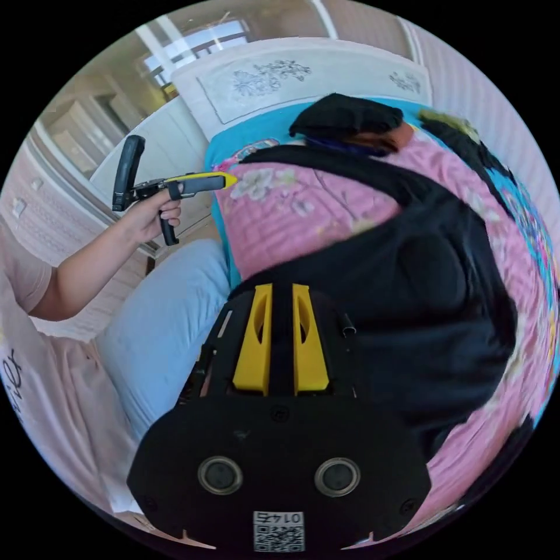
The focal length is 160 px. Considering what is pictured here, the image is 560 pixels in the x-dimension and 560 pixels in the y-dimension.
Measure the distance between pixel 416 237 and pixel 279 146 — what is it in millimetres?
454

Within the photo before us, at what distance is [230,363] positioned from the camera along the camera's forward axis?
0.065 meters

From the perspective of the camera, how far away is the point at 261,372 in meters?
0.063

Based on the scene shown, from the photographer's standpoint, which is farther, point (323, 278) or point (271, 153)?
point (271, 153)

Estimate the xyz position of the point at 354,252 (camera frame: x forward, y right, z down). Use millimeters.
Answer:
(226, 109, -51)

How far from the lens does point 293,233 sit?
27.6 centimetres

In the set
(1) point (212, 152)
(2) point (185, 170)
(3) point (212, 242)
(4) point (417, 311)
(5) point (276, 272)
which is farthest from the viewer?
(2) point (185, 170)

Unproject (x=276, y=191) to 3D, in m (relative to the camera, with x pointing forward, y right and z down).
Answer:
(0.318, -0.008, -0.204)

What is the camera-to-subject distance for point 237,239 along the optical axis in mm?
321

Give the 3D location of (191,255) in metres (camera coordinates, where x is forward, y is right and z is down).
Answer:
(0.321, -0.192, -0.067)

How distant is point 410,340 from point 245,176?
0.496m

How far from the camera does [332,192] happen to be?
10.98 inches

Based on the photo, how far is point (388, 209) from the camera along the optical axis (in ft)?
0.779

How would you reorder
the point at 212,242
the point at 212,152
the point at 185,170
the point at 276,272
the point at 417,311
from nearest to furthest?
the point at 417,311
the point at 276,272
the point at 212,242
the point at 212,152
the point at 185,170

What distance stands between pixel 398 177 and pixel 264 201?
0.312 metres

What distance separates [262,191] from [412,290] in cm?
34.6

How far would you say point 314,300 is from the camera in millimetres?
99

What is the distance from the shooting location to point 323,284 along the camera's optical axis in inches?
8.82

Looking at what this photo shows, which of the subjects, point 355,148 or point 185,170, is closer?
point 355,148

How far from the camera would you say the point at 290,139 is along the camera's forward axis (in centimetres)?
41.6

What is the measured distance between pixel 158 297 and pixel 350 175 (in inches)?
18.21

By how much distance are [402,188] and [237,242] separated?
36.8cm

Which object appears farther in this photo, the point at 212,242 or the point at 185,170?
the point at 185,170
